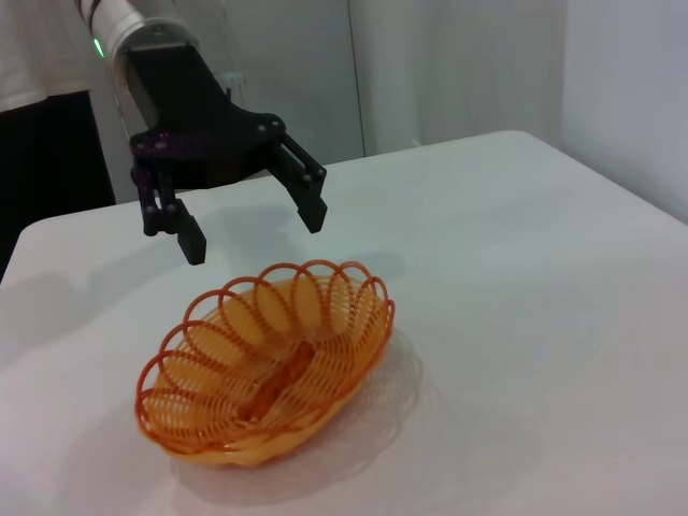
Q: Is the basket located at (263, 360) at a shallower depth than the spot at pixel (472, 61)? Answer yes or no.
A: Yes
Q: What's the camera depth reading for the spot at pixel (295, 72)?
A: 217.3 cm
Q: For this image, determine the depth of the spot at pixel (410, 349).
A: 48.0 cm
Q: Work out whether the spot at pixel (457, 280) or the spot at pixel (429, 449) is the more distant one.
A: The spot at pixel (457, 280)
